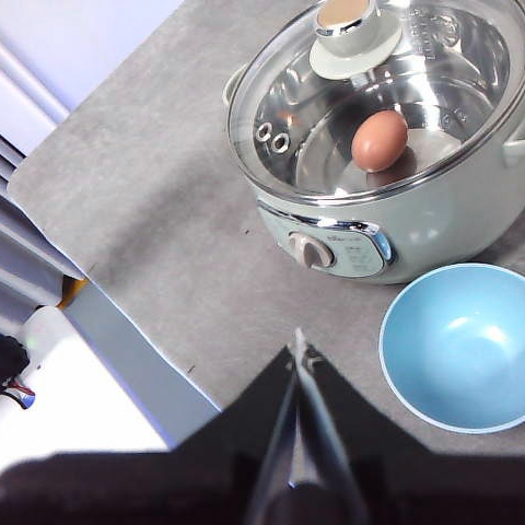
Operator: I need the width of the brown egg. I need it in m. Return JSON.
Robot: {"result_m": 0.043}
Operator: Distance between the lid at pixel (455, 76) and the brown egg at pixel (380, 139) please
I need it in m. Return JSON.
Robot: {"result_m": 0.097}
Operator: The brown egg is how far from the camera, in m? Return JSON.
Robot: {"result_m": 0.416}
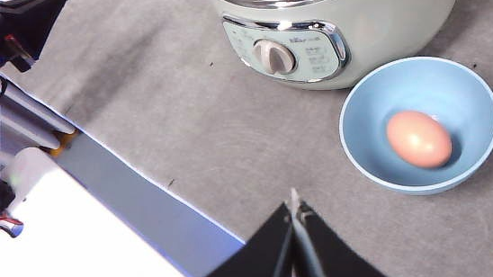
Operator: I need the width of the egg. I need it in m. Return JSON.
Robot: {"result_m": 0.058}
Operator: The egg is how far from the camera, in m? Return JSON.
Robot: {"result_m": 0.331}
